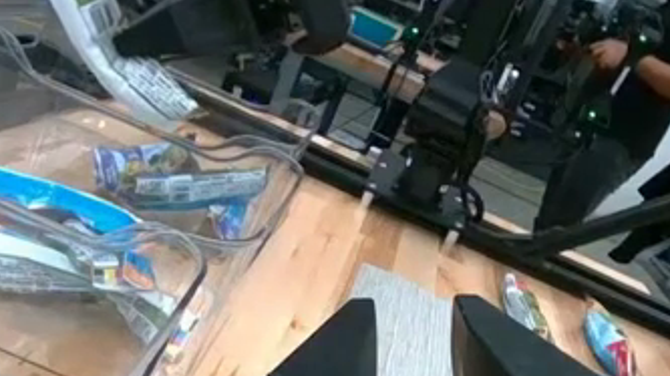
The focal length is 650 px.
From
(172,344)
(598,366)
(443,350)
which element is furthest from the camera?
(598,366)

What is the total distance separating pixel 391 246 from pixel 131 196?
0.897 feet

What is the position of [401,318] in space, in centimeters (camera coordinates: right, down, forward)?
(5.5, 10.7, 52.7)

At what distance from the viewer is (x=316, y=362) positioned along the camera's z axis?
0.08 m

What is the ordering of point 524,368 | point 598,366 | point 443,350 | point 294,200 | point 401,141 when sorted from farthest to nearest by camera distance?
1. point 401,141
2. point 294,200
3. point 598,366
4. point 443,350
5. point 524,368

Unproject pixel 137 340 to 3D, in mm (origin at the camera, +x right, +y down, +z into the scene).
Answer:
(-112, 87, 371)

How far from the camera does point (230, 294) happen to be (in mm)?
458

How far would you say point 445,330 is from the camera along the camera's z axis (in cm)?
53.8

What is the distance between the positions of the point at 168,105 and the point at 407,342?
250 mm

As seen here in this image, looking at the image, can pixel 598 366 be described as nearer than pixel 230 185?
No

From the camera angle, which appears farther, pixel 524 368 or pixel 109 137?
pixel 109 137

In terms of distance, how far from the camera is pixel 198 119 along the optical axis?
0.78m

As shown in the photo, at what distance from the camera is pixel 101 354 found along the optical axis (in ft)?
1.15

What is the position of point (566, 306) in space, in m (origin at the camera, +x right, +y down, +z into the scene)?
(0.255, 0.131, 0.703)

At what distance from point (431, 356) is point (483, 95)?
0.31 metres

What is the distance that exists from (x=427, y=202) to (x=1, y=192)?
1.517 ft

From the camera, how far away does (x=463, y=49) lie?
0.68 metres

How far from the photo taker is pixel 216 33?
374 mm

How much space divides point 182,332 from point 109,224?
3.65 inches

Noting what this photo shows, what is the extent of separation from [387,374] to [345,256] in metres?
0.17

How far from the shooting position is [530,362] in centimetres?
7.7

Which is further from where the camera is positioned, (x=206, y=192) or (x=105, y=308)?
(x=206, y=192)

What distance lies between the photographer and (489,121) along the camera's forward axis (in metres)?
0.70
